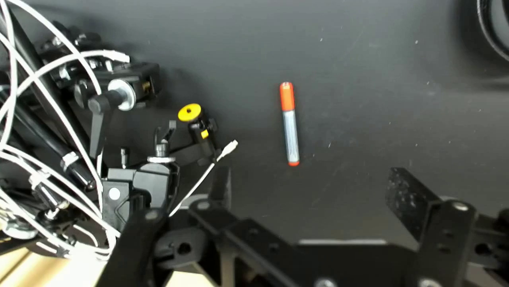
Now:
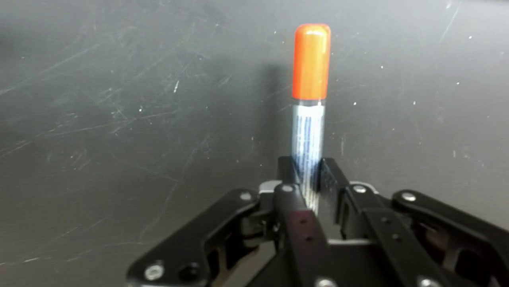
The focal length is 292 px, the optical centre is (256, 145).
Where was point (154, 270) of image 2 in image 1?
on the gripper
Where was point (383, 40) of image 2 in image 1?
[430, 116]
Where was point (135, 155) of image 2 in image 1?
[310, 172]
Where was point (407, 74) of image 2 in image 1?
[445, 129]
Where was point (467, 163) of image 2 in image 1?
[484, 167]
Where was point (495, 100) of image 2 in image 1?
[498, 136]
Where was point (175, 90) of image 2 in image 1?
[329, 145]
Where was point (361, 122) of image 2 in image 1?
[420, 152]
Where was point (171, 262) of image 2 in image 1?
on the gripper
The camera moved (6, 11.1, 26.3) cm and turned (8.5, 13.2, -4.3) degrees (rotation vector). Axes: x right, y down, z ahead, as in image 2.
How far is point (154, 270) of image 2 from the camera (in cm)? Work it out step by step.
Match in image 1: it moves with the camera, so can't triangulate
Estimated depth ≈ 8.2 cm
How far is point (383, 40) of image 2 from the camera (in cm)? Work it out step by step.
Match in image 1: (430, 116)
Lens distortion: small
With the camera's turn undone = (430, 116) rotated by (-8.5, -13.2, 4.3) degrees = (348, 170)
Disparity in y = 170 - 40 = 130 px
Pixels from centre = 170 - 145 = 25 px
Depth = (focal length × move down - pixels from centre × move ahead) / disparity = (292 × 11.1 - 25 × 26.3) / 130 = (3241.2 - 657.5) / 130 = 2583.7 / 130 = 19.9 cm
